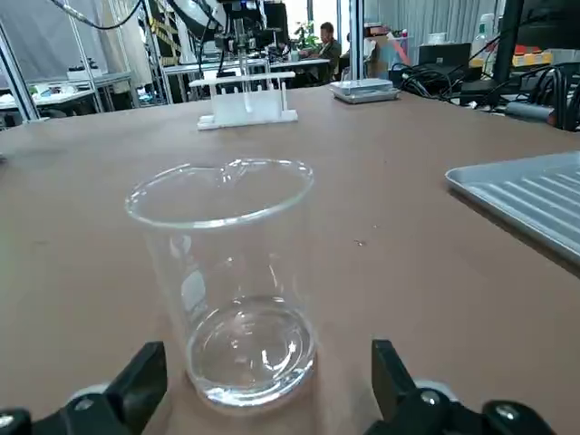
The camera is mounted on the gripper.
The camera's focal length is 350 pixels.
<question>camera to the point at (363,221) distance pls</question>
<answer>about 12.5 inches</answer>
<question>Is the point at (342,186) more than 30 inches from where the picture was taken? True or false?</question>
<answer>false</answer>
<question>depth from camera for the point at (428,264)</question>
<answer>about 9.8 inches</answer>
